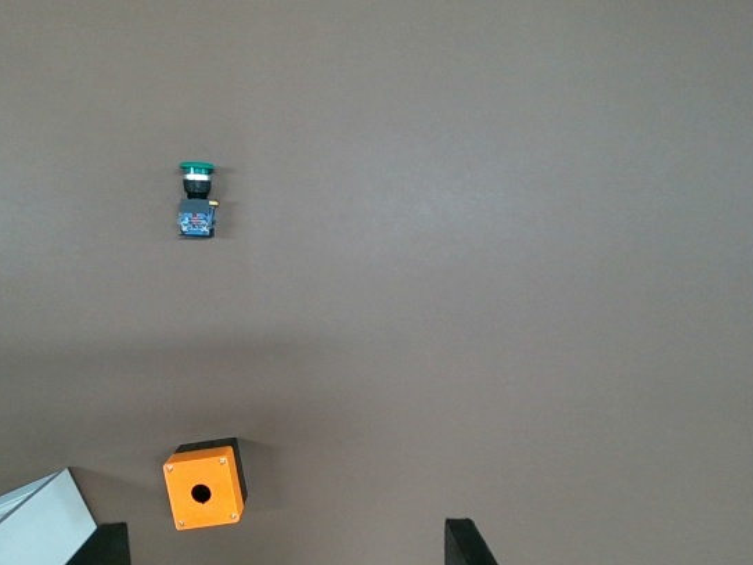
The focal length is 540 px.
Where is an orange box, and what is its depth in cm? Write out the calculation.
Pixel: (204, 471)
Edges: (198, 443), (212, 525)
Apparent span = sqrt((212 - 198)^2 + (525 - 443)^2) = 83 px
Physical span ≈ 9.3 cm
Distance = focal length * physical span / apparent span = 540 * 9.3 / 83 = 60.5 cm
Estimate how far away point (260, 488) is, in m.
0.646
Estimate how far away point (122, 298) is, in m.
0.617
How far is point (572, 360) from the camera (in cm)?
61.6
